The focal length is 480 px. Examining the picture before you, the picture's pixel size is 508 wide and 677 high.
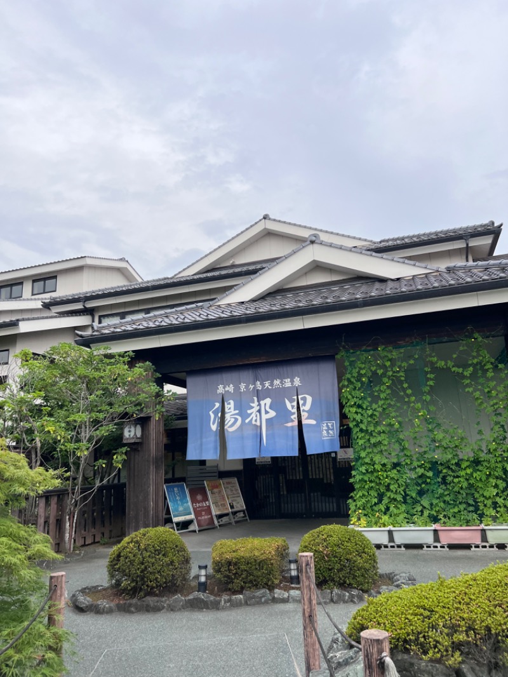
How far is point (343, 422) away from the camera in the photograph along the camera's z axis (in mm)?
12859

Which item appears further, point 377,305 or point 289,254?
point 289,254

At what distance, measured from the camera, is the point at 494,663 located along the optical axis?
3.30m

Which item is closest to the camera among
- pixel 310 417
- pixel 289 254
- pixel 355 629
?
pixel 355 629

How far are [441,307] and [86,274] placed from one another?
57.3 feet

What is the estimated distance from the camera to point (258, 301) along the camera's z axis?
10.5m

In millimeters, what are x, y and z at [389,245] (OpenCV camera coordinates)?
(4250, -2916, 14906)

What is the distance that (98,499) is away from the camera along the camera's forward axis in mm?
10180

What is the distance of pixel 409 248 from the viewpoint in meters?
14.9

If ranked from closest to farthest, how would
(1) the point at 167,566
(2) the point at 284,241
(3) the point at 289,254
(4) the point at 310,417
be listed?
(1) the point at 167,566 → (4) the point at 310,417 → (3) the point at 289,254 → (2) the point at 284,241

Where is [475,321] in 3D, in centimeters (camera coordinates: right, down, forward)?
(400, -32, 859)

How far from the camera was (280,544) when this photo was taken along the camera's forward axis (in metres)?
6.34

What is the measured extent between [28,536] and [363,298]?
20.7 feet

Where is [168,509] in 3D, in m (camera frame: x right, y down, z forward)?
(-2.05, 4.10, 11.41)

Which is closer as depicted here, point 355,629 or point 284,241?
point 355,629

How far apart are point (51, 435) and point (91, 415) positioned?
0.79 meters

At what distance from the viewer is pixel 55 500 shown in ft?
30.1

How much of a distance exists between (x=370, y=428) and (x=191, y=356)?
392cm

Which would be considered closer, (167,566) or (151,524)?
(167,566)

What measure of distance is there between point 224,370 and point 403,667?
22.9ft

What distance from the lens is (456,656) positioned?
125 inches

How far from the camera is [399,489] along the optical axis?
27.8ft

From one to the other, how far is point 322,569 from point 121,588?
8.39 feet
